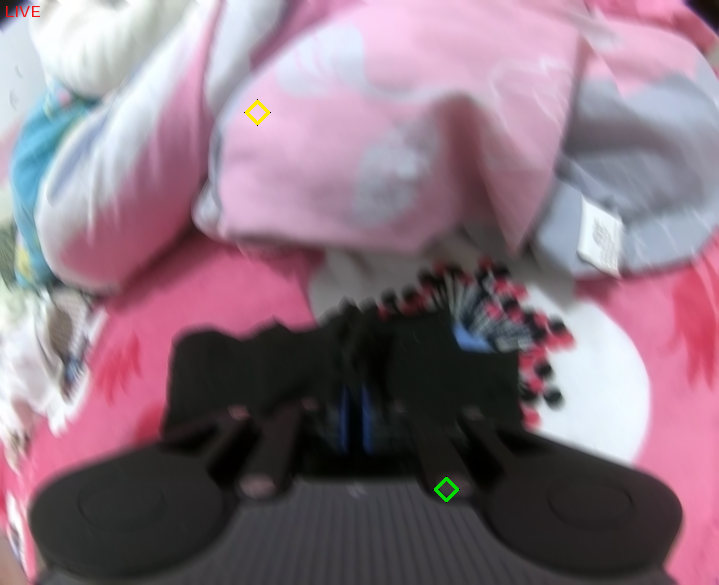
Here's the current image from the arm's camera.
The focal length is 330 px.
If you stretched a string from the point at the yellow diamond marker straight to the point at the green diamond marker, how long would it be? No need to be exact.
approx. 7 inches
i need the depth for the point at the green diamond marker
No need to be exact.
approx. 2 inches
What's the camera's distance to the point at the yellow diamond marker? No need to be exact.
approx. 6 inches
